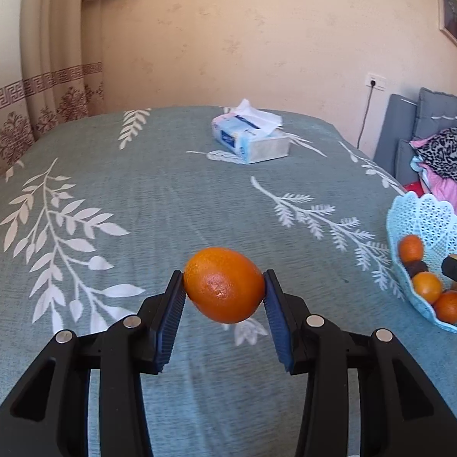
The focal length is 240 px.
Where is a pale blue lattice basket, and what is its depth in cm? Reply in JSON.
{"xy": [414, 211], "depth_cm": 25.5}
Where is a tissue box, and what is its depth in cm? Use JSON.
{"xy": [233, 131], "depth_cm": 38.7}
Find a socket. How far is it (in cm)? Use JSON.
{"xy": [380, 82], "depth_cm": 107.9}
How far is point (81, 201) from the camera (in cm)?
28.4
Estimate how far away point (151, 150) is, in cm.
39.8
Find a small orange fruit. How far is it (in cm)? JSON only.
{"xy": [222, 282], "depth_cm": 10.3}
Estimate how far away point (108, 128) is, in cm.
45.6
